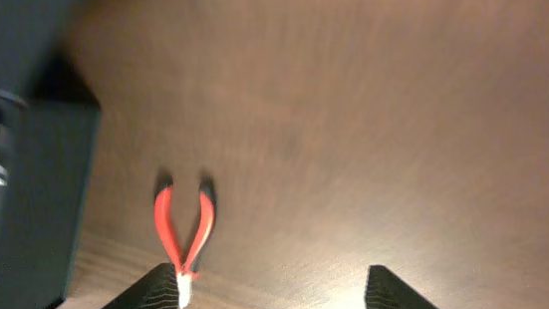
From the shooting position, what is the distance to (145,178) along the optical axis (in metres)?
0.267

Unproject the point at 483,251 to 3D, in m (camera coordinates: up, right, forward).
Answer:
(-0.077, 0.165, 0.253)

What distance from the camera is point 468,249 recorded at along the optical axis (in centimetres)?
25.4

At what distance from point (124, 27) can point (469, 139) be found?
11.01 inches

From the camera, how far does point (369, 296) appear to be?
9.1 cm

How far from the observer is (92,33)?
25.6cm

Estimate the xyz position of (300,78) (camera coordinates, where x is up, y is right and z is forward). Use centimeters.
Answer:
(5.8, 2.0, 24.8)

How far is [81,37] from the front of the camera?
257 millimetres

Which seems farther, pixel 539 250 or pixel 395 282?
pixel 539 250

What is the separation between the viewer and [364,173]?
0.829 ft

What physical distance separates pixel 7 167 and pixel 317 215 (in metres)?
0.210

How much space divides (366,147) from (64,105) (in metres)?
0.223

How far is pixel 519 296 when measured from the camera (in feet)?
0.836

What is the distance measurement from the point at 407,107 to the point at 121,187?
23.9 centimetres

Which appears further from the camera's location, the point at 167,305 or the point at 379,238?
the point at 379,238

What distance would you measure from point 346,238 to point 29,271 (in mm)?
239

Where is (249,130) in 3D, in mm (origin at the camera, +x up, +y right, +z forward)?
(19, -20, 255)

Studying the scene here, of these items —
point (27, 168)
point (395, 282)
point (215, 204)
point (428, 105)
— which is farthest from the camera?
point (215, 204)

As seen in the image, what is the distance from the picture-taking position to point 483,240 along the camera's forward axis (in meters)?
0.252

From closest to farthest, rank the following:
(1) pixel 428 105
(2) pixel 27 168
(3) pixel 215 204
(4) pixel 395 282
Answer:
(4) pixel 395 282
(2) pixel 27 168
(1) pixel 428 105
(3) pixel 215 204

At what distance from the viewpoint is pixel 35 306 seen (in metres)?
0.247

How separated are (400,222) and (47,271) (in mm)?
282

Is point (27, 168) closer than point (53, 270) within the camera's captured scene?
Yes
